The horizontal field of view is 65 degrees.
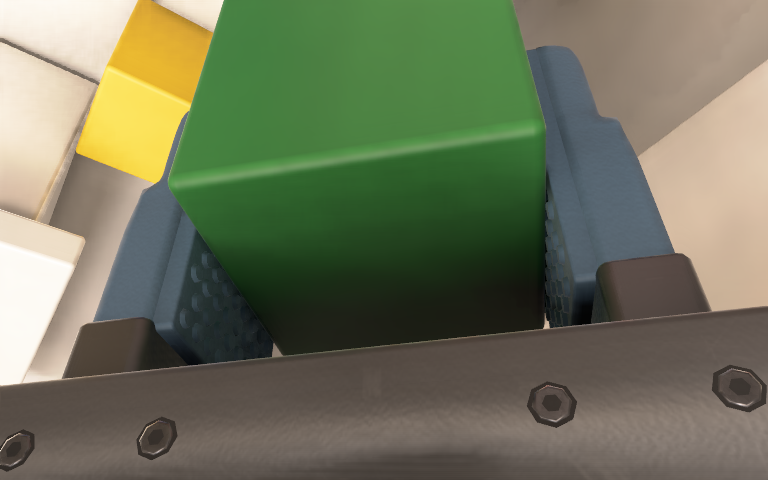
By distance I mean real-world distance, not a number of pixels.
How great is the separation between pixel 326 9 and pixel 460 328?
6.5cm

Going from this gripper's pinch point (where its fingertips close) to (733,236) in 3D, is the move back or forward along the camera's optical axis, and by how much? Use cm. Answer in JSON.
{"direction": "forward", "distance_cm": 7.2}

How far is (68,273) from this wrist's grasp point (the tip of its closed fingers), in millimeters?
168

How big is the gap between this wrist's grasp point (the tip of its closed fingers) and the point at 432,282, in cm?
3.7

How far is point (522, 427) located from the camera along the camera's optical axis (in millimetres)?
61

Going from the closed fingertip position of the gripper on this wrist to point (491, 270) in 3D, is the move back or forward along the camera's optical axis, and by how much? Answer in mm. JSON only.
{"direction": "back", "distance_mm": 26}

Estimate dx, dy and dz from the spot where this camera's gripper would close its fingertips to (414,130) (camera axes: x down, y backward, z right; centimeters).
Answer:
(0.4, 4.6, 0.4)

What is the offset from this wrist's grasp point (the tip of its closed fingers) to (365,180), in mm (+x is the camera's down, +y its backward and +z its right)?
(11, 43, -3)

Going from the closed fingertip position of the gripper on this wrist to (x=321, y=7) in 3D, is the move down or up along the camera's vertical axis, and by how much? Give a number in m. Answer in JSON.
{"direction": "up", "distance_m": 0.023}

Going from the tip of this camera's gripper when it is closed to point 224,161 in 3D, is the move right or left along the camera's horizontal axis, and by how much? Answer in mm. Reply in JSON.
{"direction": "left", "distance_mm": 24}

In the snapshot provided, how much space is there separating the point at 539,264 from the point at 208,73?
65 millimetres

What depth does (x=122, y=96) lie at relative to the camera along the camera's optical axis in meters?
0.247

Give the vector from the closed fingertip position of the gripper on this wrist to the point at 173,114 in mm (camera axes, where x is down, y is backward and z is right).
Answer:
(-33, -124, -89)

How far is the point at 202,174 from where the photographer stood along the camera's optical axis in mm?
88

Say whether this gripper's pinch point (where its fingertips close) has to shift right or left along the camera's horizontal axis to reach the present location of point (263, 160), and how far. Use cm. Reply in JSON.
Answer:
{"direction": "left", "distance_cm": 1.8}

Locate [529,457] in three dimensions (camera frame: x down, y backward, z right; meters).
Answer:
(0.021, -0.059, 0.014)

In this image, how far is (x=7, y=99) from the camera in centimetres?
27.0

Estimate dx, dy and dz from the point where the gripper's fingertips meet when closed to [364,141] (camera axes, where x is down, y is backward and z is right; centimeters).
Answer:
(0.6, 4.5, -0.3)

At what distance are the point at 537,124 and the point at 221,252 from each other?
0.054 m

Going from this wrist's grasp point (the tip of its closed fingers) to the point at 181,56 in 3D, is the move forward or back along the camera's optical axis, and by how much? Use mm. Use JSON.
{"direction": "forward", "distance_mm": 133}
